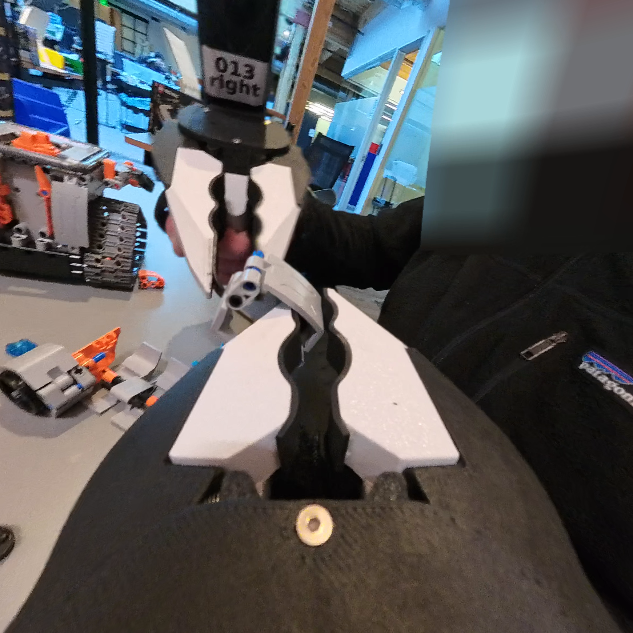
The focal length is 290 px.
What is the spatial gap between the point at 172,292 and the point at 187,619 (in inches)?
13.55

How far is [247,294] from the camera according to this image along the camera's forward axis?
0.11 metres

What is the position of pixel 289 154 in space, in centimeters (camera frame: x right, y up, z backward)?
(-1.8, 11.0, -20.2)

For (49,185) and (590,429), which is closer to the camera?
(590,429)

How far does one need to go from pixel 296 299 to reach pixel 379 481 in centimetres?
7.3

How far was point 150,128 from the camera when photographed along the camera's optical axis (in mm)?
1680

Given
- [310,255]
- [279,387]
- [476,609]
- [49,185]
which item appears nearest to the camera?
[476,609]

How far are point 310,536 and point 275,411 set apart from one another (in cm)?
2.8

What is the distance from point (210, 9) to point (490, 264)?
0.26m

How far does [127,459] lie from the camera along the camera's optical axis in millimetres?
62

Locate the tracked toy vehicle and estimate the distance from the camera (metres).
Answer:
(54, 215), 0.250 metres

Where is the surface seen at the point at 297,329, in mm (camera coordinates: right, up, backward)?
(-7, -5, -107)

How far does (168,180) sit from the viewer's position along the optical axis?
152mm

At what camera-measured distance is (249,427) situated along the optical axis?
69 millimetres

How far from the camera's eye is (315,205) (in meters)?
0.35

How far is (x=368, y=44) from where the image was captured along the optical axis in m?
4.64

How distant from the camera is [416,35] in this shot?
3.61 m

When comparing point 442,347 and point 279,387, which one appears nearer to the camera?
point 279,387
